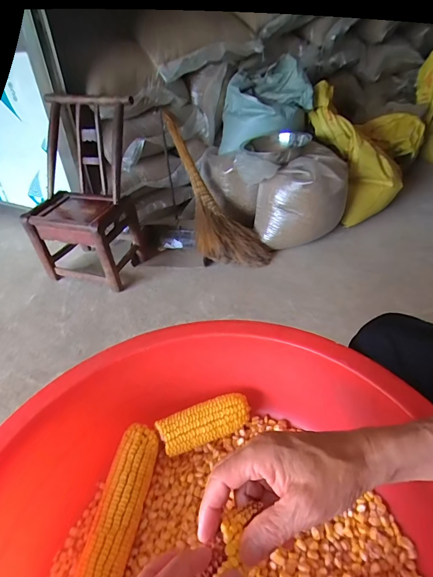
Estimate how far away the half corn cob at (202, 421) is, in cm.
48.7
